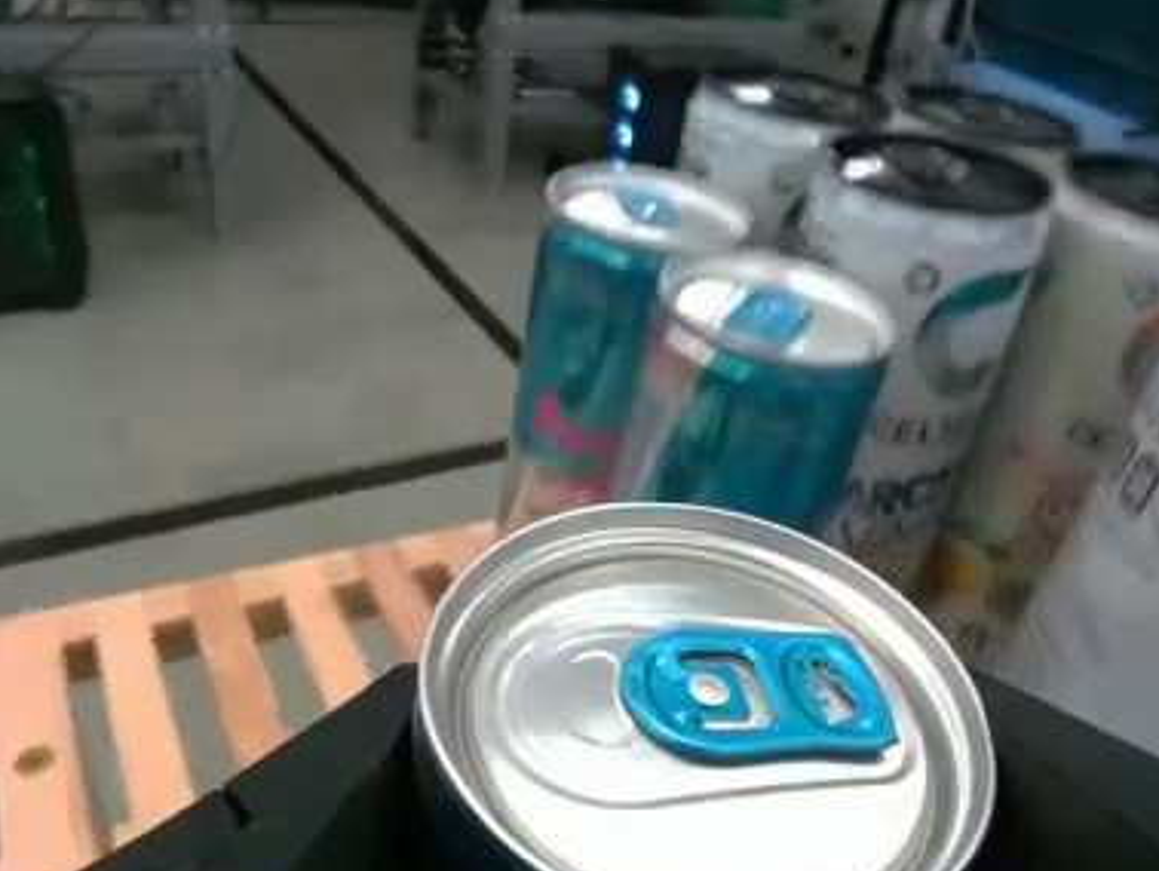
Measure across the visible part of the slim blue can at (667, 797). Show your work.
Real size ≈ 4.9 cm
Edge pixels: (421, 787), (988, 811)
Apparent size = √((988 - 421)² + (811 - 787)²) = 568 px
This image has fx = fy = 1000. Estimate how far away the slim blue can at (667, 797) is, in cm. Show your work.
Depth = focal length · real size / apparent size = 1000 · 4.9 / 568 = 8.6 cm
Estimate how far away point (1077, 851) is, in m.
0.08
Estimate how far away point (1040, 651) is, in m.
0.20
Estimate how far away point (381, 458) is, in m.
2.01
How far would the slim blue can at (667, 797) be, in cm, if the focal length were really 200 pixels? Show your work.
Depth = focal length · real size / apparent size = 200 · 4.9 / 568 = 1.7 cm
